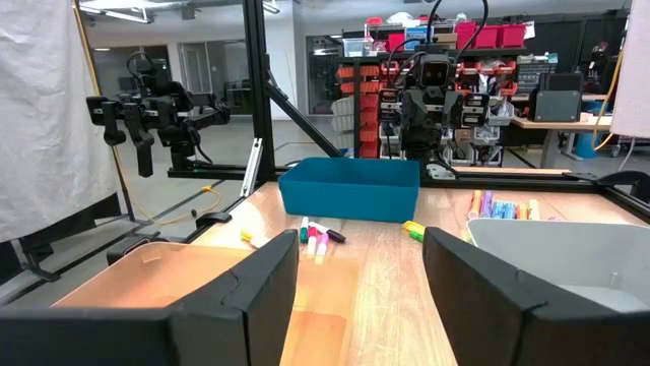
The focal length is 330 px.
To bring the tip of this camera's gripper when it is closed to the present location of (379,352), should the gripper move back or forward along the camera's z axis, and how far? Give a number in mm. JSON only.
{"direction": "forward", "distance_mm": 191}

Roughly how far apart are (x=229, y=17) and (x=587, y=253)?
203.66 inches

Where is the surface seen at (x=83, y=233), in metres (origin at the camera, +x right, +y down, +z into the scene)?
(-1.777, 0.358, 2.381)

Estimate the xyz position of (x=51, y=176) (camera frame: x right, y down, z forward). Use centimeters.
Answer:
(-171.7, -5.0, 202.7)

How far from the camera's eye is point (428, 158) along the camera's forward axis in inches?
28.73

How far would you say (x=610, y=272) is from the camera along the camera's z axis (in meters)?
0.37

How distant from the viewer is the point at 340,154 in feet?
2.51

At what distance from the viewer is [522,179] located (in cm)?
71.1

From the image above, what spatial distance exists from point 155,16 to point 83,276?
13.214 ft

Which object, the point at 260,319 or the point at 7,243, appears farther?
the point at 7,243

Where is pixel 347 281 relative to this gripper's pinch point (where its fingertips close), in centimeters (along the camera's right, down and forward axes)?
(1.1, 8.0, 22.6)

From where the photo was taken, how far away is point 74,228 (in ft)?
7.33

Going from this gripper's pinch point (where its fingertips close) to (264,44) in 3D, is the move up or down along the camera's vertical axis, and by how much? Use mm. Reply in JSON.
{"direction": "up", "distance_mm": 325}

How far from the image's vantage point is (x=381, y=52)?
2595 mm

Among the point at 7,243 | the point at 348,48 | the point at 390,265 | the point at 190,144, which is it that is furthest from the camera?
the point at 348,48

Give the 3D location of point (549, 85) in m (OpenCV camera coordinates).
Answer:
(1.368, -0.602, 1.992)

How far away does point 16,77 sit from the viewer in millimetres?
1798

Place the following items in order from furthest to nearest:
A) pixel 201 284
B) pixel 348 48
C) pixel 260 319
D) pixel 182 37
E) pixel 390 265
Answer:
pixel 182 37
pixel 348 48
pixel 390 265
pixel 201 284
pixel 260 319

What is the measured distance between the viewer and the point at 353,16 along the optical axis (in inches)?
176.84

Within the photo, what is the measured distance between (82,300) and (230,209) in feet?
1.15

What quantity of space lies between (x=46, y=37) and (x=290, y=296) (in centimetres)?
259.1

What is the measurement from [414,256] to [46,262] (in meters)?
2.46

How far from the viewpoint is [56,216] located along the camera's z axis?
6.772 feet

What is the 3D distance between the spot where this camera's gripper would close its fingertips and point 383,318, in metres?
0.27

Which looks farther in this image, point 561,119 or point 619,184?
point 561,119

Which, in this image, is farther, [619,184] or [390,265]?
[619,184]

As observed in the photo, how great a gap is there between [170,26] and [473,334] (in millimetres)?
5524
